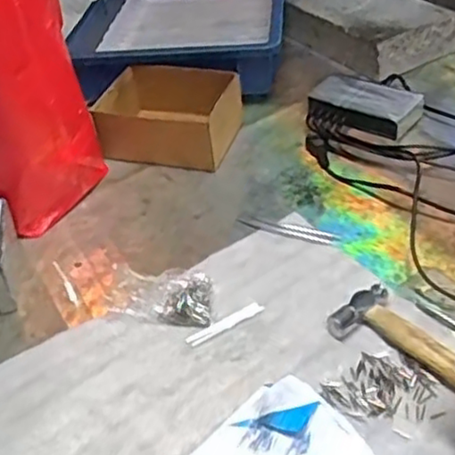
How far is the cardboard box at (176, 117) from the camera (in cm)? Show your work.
Edge pixels: (90, 112), (243, 112)
Physical size ≈ 18.8 cm
Apparent size = 243 - 90 = 153 px
Focal length ≈ 670 px
Depth = focal length * physical size / apparent size = 670 * 18.8 / 153 = 82.3 cm
